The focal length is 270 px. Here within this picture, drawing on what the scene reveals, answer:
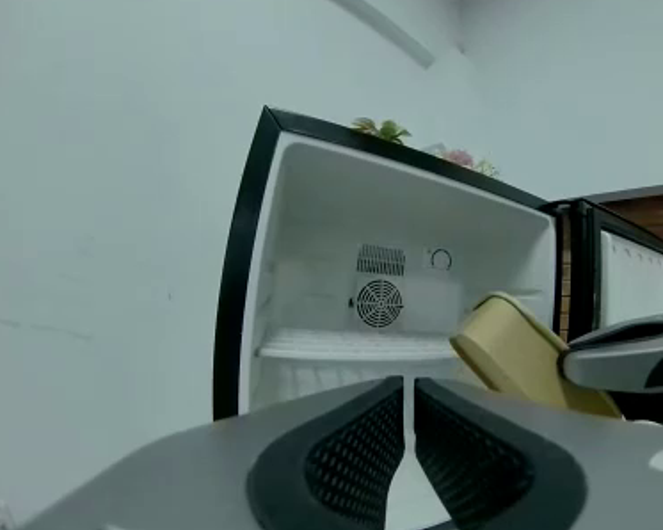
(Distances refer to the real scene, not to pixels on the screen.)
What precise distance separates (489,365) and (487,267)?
308 millimetres

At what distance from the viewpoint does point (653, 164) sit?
0.355 meters

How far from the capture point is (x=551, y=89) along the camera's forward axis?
628 mm

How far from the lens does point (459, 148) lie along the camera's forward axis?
35.67 inches

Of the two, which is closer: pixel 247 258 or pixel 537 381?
pixel 537 381

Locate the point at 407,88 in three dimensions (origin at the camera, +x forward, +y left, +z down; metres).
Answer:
(0.912, -0.268, -0.708)

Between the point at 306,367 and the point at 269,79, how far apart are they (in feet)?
2.466

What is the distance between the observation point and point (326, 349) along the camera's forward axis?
0.939 feet

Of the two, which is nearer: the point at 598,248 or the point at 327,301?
the point at 598,248

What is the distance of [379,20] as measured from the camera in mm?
826

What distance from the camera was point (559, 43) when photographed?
585 mm

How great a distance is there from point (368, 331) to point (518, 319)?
301 mm

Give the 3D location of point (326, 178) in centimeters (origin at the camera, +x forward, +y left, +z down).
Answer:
(29.9, 0.8, -9.7)

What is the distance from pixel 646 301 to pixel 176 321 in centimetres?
94.9

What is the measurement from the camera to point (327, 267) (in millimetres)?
443

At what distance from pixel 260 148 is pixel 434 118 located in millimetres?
976

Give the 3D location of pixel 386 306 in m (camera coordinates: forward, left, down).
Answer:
(0.447, -0.092, 0.072)

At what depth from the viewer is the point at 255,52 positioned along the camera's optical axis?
669 mm

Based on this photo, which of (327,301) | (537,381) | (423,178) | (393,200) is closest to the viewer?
(537,381)

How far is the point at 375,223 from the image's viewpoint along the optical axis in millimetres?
445

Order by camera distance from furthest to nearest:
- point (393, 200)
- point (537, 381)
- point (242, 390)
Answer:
point (393, 200), point (242, 390), point (537, 381)

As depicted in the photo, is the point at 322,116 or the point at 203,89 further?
the point at 322,116

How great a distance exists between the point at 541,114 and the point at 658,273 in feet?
2.310
